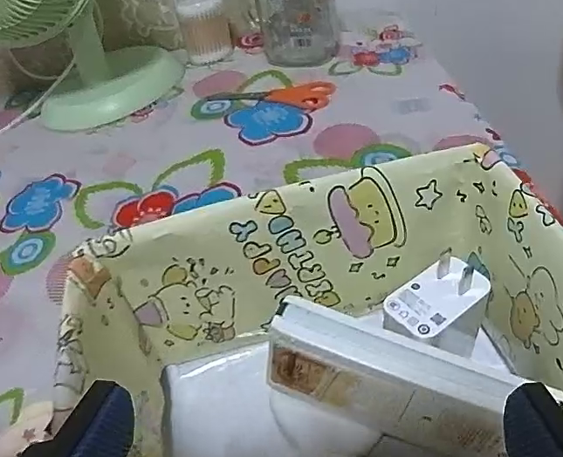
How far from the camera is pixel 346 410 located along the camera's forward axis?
21.5cm

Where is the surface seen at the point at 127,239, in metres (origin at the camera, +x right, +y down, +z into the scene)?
(-0.065, 0.004, 0.222)

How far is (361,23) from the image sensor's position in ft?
2.07

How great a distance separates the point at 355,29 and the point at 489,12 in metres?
0.21

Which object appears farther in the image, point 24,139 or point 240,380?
point 24,139

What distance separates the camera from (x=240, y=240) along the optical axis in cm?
23.1

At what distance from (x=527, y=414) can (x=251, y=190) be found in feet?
1.05

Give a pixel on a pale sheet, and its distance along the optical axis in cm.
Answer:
(215,414), 25.0 cm

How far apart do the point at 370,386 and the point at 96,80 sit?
1.604 ft

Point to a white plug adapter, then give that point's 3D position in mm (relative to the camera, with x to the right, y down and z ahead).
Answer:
(435, 312), at (62, 34, 210)

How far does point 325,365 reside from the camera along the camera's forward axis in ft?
0.66

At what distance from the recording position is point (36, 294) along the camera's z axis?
0.35 m

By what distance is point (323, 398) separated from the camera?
21.5 centimetres

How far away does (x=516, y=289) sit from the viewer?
21.5 cm

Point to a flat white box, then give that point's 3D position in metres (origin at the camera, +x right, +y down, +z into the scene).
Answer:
(392, 389), at (0.041, 0.061, 0.194)

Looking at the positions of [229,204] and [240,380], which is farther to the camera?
[240,380]

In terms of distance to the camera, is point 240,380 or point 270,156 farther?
point 270,156

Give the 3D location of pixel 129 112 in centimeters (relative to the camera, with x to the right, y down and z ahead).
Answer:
(-15.8, -12.0, 53.3)

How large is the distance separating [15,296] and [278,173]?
21.7 cm

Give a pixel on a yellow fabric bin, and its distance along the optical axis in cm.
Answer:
[392, 223], 24.3 cm

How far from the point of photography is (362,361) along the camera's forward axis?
19.3 centimetres
